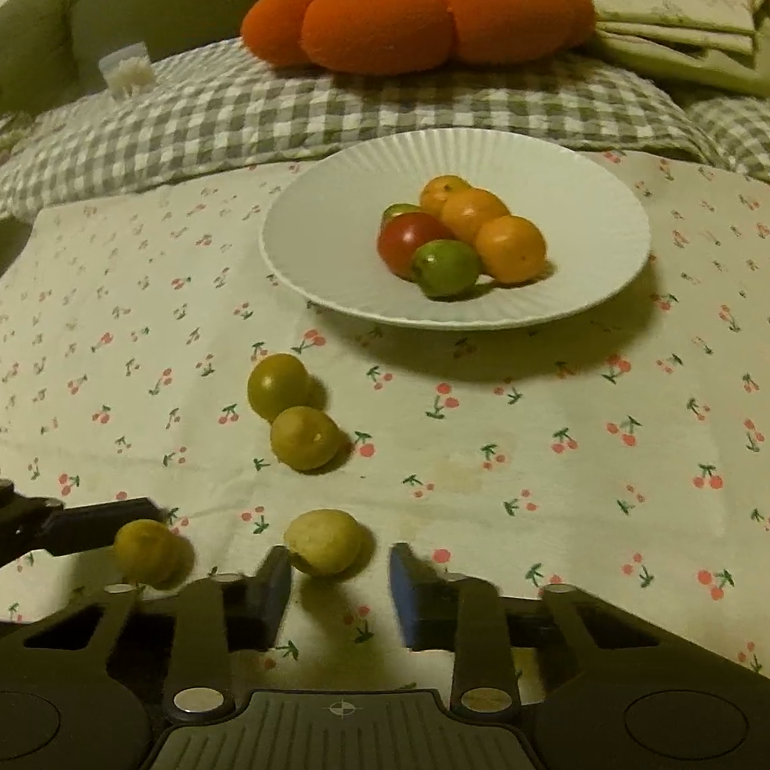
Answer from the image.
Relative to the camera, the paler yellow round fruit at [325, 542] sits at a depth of 168 millimetres.
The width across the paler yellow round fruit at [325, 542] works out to 24 millimetres.
